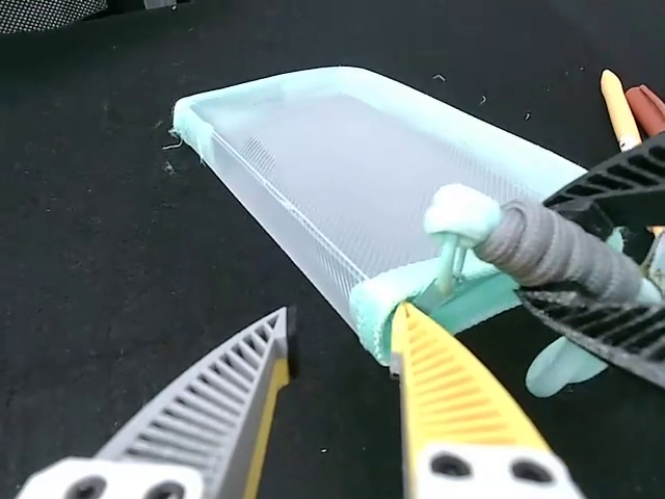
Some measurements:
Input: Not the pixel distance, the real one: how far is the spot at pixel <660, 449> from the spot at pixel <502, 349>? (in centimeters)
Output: 6.8
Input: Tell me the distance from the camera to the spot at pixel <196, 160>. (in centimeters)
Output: 28.0
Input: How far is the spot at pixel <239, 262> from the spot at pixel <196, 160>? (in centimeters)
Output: 8.1
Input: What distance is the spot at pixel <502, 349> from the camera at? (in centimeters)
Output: 20.9
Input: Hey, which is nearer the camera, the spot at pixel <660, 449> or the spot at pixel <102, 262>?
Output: spot at pixel <660, 449>
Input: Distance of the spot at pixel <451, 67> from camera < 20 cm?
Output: nope
